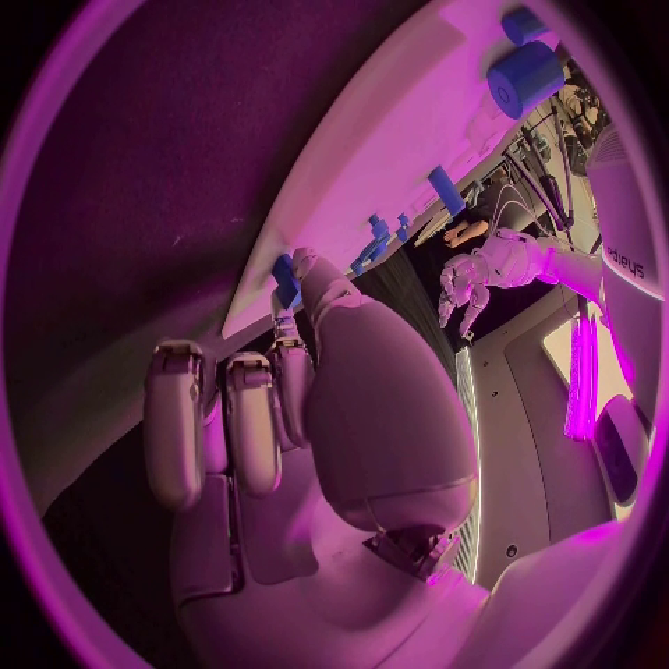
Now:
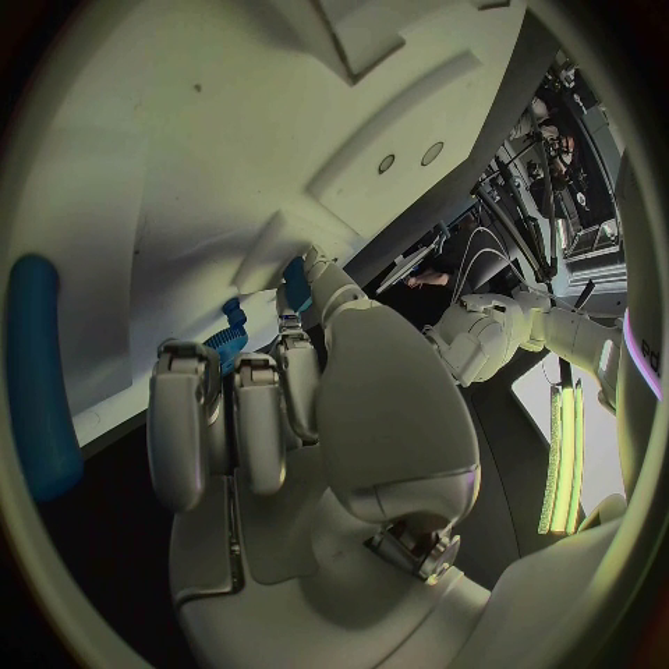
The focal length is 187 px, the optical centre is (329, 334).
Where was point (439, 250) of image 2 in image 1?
[474, 202]
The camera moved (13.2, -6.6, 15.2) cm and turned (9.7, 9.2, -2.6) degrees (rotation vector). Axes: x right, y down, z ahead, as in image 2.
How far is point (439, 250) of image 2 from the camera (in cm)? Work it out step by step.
In image 1: (474, 202)
Lens distortion: too large to triangulate
Estimated depth ≈ 123.0 cm
